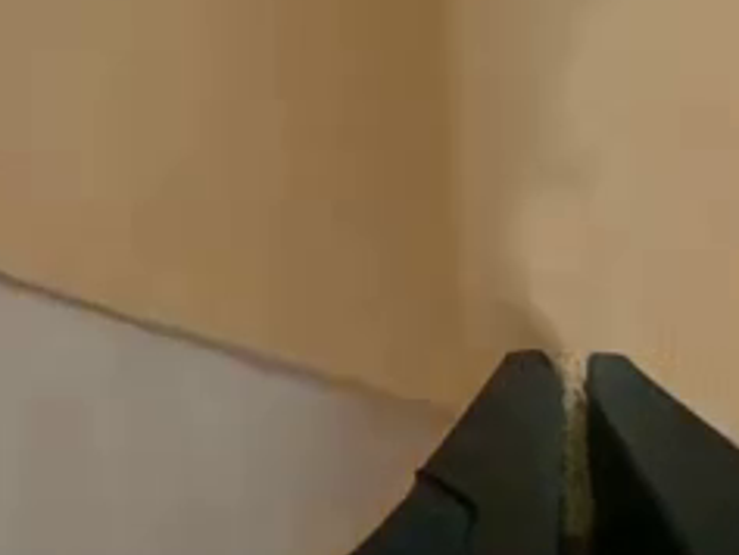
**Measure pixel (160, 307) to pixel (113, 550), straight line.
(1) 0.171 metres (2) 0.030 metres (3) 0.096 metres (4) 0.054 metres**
(4) 0.054 metres

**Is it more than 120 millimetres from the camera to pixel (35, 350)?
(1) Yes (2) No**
(1) Yes

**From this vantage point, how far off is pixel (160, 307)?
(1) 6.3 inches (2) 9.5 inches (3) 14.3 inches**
(2) 9.5 inches

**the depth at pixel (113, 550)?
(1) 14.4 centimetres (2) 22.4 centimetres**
(2) 22.4 centimetres

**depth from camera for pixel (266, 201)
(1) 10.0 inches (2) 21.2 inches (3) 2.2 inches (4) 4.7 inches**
(1) 10.0 inches

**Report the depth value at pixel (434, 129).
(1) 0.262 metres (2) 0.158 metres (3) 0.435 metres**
(1) 0.262 metres

